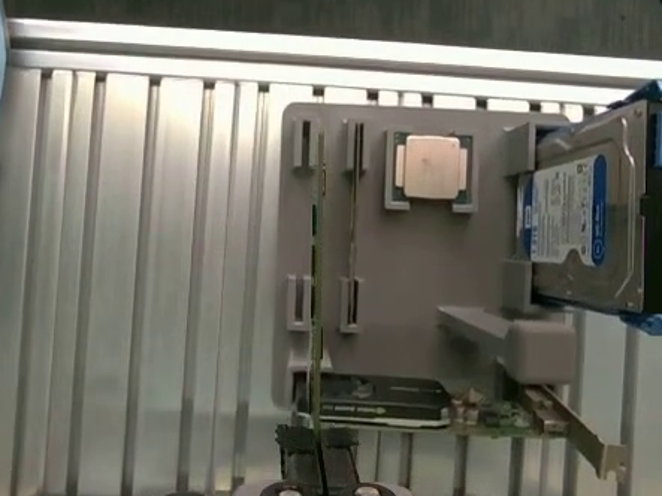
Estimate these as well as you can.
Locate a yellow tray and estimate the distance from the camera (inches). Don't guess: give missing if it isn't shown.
missing

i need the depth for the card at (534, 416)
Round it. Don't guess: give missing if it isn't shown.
Approx. 15 inches.

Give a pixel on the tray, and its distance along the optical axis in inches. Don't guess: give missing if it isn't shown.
(405, 295), 17 inches

